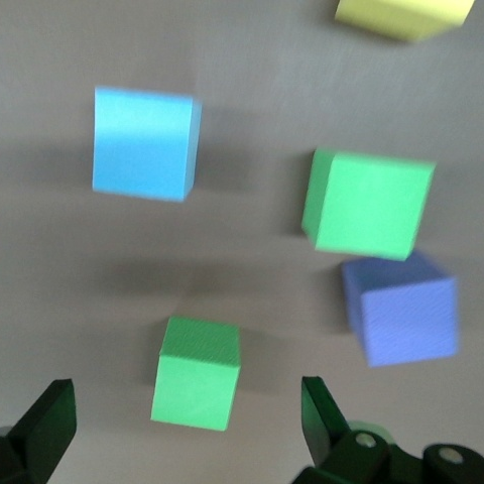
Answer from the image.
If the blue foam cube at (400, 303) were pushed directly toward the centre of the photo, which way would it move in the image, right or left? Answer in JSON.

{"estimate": "left"}

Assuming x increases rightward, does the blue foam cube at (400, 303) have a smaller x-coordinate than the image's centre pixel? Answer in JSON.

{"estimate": "no"}

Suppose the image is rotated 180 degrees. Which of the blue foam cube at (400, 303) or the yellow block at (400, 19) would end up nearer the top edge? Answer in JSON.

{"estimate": "the blue foam cube"}

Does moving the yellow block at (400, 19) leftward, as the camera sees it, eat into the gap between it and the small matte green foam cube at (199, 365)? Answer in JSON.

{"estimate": "yes"}

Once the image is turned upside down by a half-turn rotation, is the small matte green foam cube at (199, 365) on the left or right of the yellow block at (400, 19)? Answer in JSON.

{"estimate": "right"}

